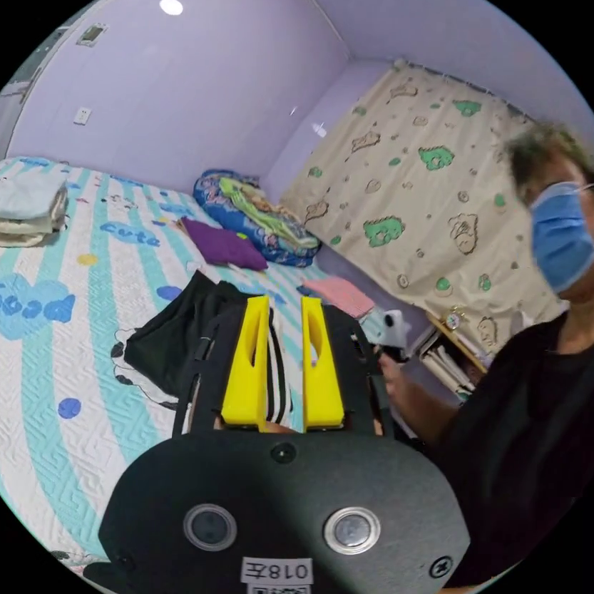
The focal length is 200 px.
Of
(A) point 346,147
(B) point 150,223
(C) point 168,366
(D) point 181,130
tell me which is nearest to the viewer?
(C) point 168,366

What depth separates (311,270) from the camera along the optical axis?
1742mm

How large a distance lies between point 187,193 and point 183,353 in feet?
6.050

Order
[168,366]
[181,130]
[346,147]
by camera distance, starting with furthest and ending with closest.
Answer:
1. [346,147]
2. [181,130]
3. [168,366]

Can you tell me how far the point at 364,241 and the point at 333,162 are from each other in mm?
819

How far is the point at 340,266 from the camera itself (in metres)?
1.681

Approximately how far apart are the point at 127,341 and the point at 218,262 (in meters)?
0.583

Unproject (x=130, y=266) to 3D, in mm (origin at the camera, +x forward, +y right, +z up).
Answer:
(498, -527, 98)

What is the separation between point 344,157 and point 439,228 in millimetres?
1012

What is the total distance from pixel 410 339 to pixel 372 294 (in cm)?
47.5

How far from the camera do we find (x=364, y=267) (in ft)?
4.877

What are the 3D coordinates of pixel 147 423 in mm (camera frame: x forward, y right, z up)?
(231, -240, -206)

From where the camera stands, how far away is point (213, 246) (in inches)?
34.39

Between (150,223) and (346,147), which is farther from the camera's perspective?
(346,147)

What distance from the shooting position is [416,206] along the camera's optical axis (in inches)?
49.70

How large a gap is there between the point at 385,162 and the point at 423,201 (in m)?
0.446

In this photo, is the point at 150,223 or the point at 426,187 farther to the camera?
the point at 426,187

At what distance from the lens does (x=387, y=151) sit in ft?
4.288

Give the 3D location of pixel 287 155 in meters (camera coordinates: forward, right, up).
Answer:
(1.941, -0.099, 1.591)

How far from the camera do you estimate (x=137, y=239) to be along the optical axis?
62.4 cm

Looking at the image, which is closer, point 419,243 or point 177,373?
point 177,373

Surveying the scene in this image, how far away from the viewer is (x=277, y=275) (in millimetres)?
1229

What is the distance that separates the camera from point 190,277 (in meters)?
0.662
